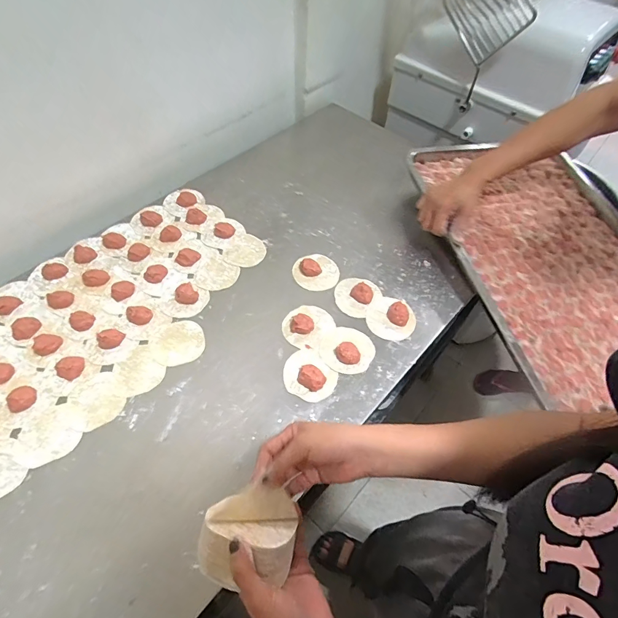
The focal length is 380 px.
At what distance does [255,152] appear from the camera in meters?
0.861

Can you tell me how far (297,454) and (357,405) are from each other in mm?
195

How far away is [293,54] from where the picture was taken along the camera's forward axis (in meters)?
0.878

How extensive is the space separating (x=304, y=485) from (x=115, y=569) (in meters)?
0.237

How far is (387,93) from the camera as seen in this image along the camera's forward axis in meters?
1.085

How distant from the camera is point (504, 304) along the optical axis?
61.9 cm

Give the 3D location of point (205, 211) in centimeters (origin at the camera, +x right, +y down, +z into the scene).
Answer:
(-21.0, -19.8, 76.3)

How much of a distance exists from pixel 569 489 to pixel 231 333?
48.9 centimetres

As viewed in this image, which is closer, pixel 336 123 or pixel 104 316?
pixel 104 316

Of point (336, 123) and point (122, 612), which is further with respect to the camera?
point (336, 123)

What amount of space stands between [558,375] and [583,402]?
4.7cm

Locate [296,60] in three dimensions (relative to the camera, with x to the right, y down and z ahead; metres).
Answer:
(-0.030, -0.590, 0.895)

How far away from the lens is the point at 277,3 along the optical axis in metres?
0.772

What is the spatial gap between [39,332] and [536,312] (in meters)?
0.798

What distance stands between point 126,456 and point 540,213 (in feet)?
2.748

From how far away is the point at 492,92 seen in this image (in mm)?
890

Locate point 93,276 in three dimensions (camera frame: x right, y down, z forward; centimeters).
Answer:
(-36.6, -5.5, 64.0)

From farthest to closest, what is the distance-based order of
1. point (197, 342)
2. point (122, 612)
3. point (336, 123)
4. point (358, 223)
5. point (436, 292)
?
1. point (336, 123)
2. point (358, 223)
3. point (436, 292)
4. point (197, 342)
5. point (122, 612)

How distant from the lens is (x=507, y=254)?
26.87 inches

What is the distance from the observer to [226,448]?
1.673 ft

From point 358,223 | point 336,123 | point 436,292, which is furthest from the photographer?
point 336,123

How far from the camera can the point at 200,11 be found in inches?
28.95

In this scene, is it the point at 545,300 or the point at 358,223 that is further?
the point at 358,223
